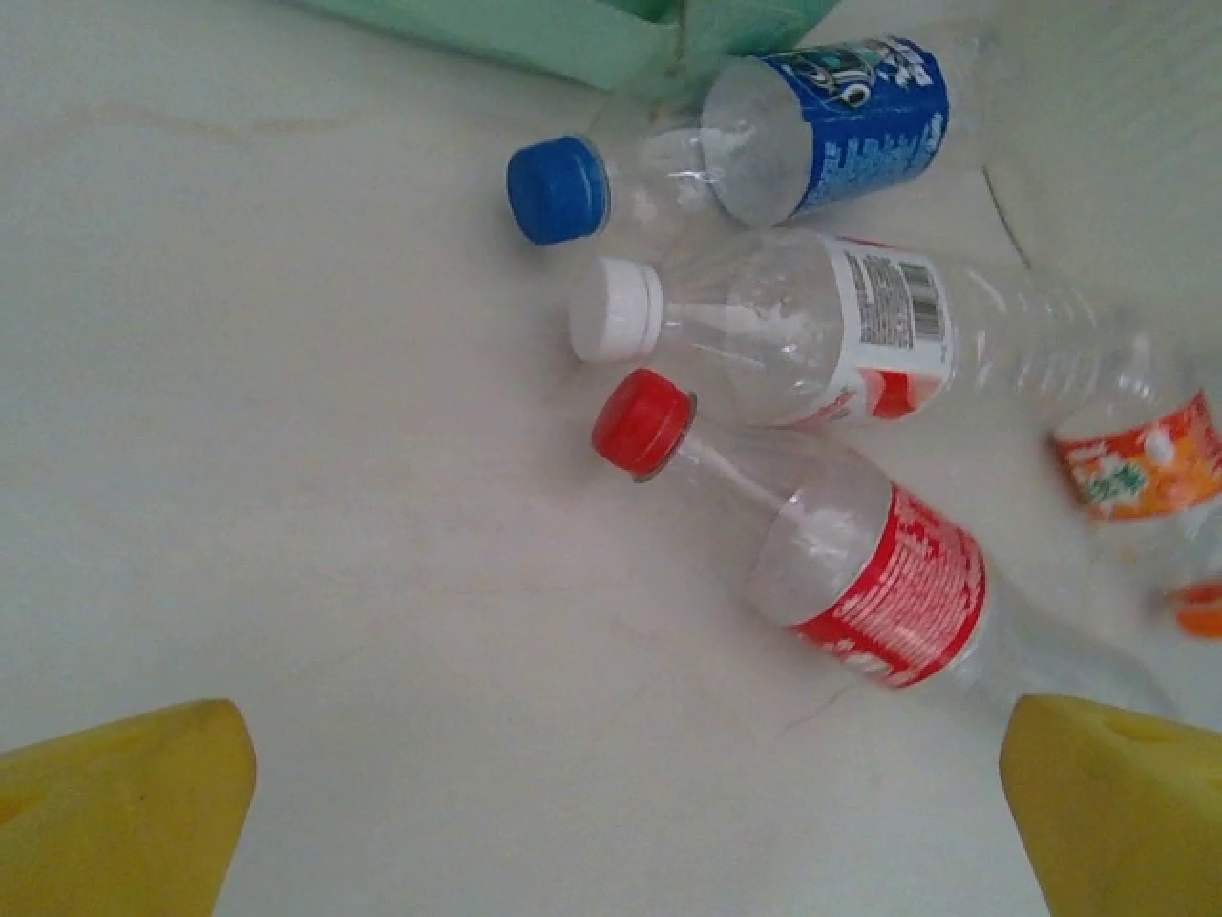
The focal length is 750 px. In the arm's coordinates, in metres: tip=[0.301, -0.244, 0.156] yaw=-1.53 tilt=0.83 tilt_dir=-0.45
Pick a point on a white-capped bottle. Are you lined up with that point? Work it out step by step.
White-capped bottle: pixel (804, 337)
Where the gripper would land if lowered vertically: (403, 692)
Offset right in the image ≈ 0.101 m
Offset up in the image ≈ 0.103 m
Image right, in the arm's axes = (cos(yaw), sin(yaw)) = (cos(-1.53), sin(-1.53)) = (0.041, -0.999)
Image up, in the arm's axes = (-sin(yaw), cos(yaw)) = (0.999, 0.041)
Move = offset right · image right + offset up · image up = 0.101 · (0.041, -0.999) + 0.103 · (0.999, 0.041) = (0.107, -0.097) m
New position = tip + move = (0.301, -0.244) + (0.107, -0.097) = (0.408, -0.341) m
Distance to move = √(0.107² + (-0.097)²) = 0.144 m
Lined up (within 0.02 m)? 0.144 ≥ 0.02, so no
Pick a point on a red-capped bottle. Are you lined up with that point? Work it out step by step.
Red-capped bottle: pixel (860, 570)
Where the gripper would land if lowered vertically: (403, 692)
Offset right in the image ≈ 0.117 m
Offset up in the image ≈ 0.033 m
Image right, in the arm's axes = (cos(yaw), sin(yaw)) = (cos(-1.53), sin(-1.53)) = (0.041, -0.999)
Image up, in the arm's axes = (-sin(yaw), cos(yaw)) = (0.999, 0.041)
Move = offset right · image right + offset up · image up = 0.117 · (0.041, -0.999) + 0.033 · (0.999, 0.041) = (0.038, -0.116) m
New position = tip + move = (0.301, -0.244) + (0.038, -0.116) = (0.339, -0.360) m
Distance to move = √(0.038² + (-0.116)²) = 0.122 m
Lined up (within 0.02 m)? 0.122 ≥ 0.02, so no
